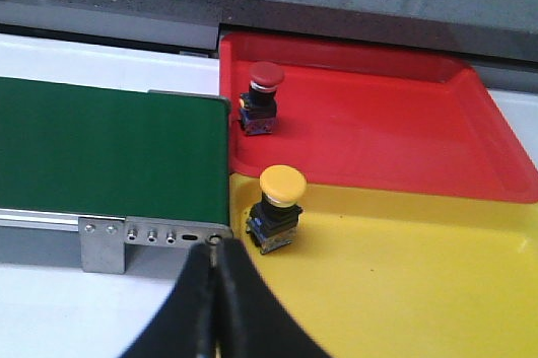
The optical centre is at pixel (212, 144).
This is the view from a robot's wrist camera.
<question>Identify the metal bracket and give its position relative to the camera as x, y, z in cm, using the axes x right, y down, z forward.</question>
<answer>(-8.0, 6.8, 37.0)</answer>
